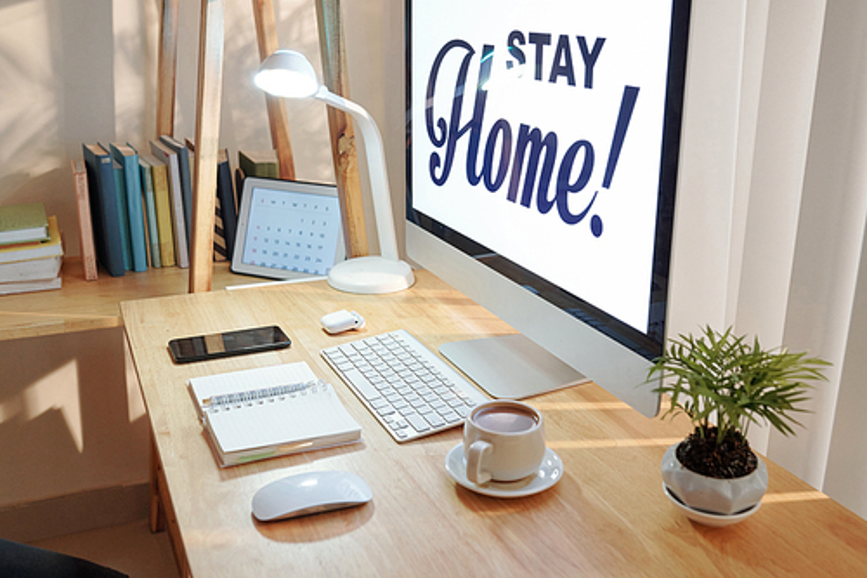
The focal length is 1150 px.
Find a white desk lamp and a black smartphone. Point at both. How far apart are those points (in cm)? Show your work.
White desk lamp: at (359, 268), depth ≈ 183.0 cm
Black smartphone: at (228, 344), depth ≈ 154.4 cm
Difference in the image plane ≈ 19.1 cm
Depth difference = 183.0 − 154.4 = 28.6 cm
Total distance = √(difference in the image plane² + depth difference²) = √(19.1² + 28.6²) = 34.4 cm
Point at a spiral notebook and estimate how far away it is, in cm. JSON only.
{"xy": [269, 413], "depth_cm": 133.9}
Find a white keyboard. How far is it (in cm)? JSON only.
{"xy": [404, 384], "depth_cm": 142.3}
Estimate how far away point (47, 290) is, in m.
1.935
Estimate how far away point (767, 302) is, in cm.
143.4
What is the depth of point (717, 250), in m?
1.416
